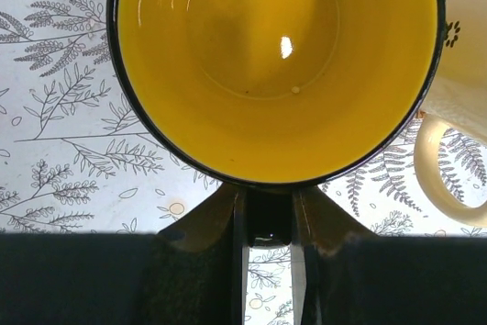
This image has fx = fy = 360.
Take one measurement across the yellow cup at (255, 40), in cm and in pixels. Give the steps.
Actual size ≈ 8.8 cm
Opposite edges: (109, 40), (441, 40)
Size in the image = 441 - 109 = 332 px
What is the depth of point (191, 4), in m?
0.138
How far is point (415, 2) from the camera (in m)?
0.101
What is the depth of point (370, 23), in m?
0.123
